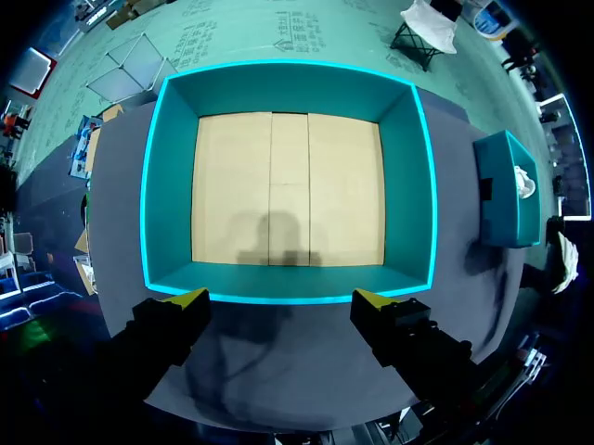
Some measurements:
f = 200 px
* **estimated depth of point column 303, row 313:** 13.4 in
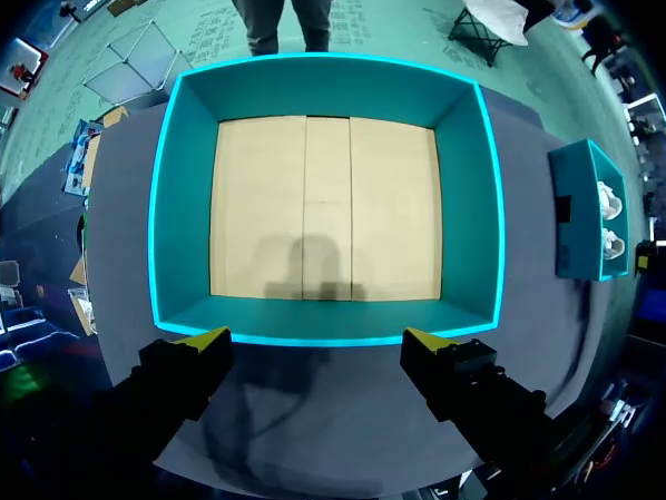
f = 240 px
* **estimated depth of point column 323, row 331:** 8.5 in
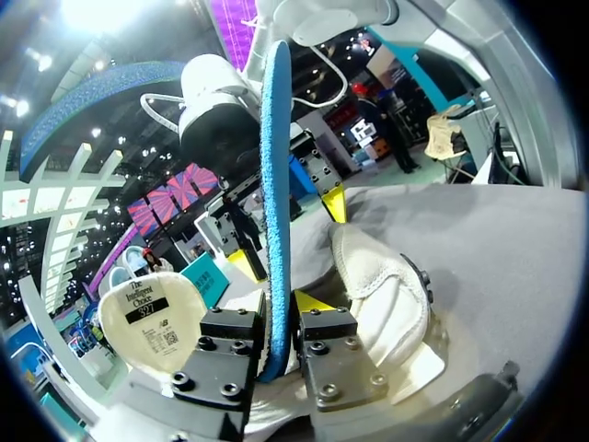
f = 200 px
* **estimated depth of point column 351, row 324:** 2.7 in
